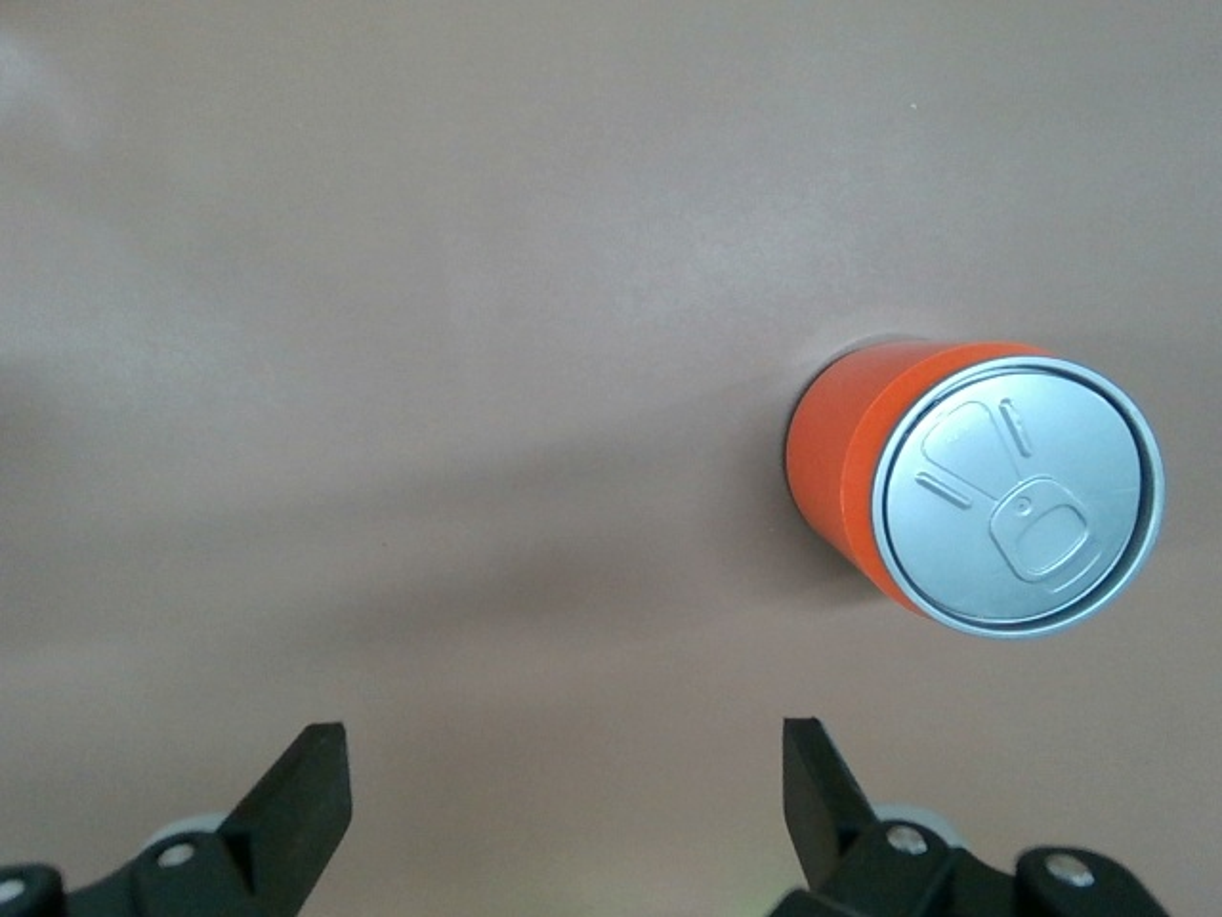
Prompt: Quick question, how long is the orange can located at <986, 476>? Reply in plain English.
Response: The estimate for the length of the orange can located at <986, 476> is 24.8 cm.

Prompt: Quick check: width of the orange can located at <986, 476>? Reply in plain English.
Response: The real-world width of the orange can located at <986, 476> is close to 16.5 cm.

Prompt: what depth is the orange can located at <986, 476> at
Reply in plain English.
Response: Looking through the camera, the orange can located at <986, 476> is about 42.0 cm away.

